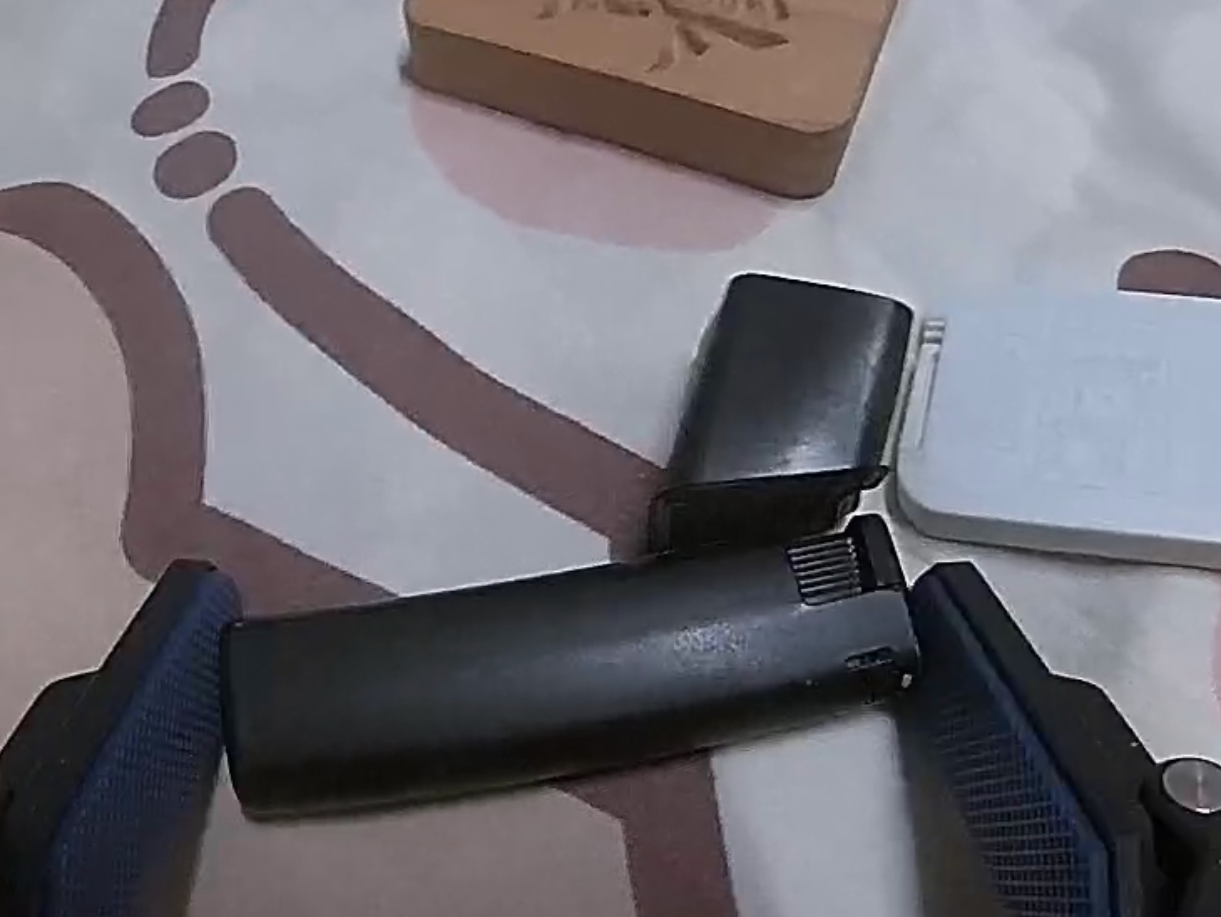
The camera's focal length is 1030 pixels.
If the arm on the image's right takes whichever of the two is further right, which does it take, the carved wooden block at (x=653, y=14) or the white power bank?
the white power bank

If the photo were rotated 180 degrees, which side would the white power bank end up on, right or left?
left

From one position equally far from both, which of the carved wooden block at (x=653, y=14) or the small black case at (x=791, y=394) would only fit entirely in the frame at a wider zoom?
the carved wooden block

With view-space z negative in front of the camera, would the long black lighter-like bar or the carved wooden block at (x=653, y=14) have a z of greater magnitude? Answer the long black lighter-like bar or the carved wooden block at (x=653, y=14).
the carved wooden block

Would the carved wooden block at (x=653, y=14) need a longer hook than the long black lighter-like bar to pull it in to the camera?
yes

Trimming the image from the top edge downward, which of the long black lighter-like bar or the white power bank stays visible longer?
the long black lighter-like bar

